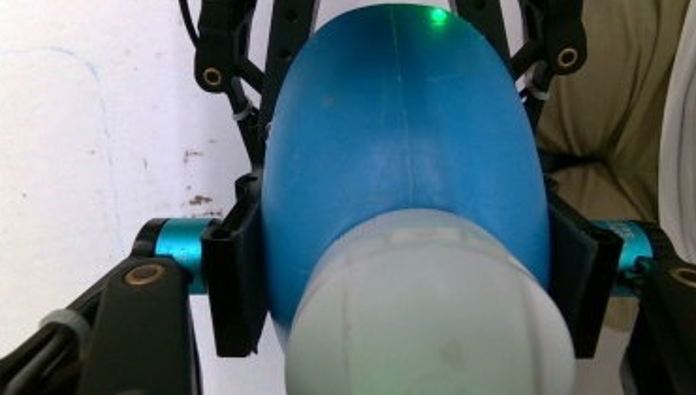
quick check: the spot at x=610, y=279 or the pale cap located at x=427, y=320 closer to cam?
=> pale cap located at x=427, y=320
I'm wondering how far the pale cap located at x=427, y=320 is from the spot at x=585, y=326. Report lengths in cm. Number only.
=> 4.6
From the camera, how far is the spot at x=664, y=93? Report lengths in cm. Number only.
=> 38.5
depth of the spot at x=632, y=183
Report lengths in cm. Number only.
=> 41.0
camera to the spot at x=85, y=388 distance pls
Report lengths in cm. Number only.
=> 5.1
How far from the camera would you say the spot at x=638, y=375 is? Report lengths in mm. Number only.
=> 70
